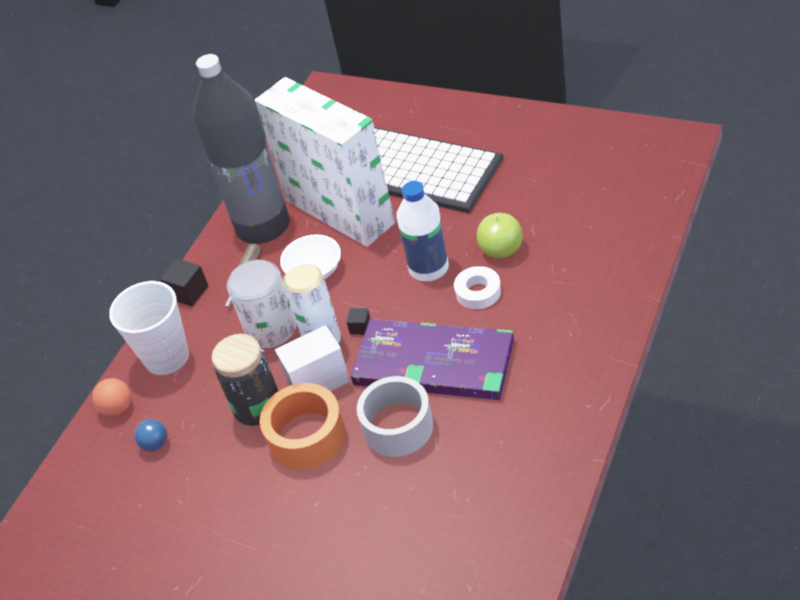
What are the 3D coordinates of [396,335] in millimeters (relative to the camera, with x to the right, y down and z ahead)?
(-5, 48, 1595)

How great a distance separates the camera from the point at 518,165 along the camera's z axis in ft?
5.961

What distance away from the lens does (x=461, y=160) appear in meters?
1.820

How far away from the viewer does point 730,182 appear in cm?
296.1

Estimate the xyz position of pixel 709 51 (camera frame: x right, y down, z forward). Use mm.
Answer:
(880, -707, 3324)

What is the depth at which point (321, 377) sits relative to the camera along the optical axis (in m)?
1.547

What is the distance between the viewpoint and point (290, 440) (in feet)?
4.820

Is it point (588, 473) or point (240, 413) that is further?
point (240, 413)

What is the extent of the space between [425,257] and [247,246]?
306 mm

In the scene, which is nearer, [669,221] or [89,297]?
[669,221]

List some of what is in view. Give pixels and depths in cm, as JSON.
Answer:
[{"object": "ball", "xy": [150, 435], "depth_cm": 152.3}, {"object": "bowl", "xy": [312, 253], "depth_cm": 174.6}]

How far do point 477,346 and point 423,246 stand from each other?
0.555 feet

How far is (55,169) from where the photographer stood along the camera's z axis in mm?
3430

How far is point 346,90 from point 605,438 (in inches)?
33.33

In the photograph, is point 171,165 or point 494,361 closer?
point 494,361

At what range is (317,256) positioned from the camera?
1.744 metres

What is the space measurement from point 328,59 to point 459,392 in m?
2.249

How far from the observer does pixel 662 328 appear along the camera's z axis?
2.682 m
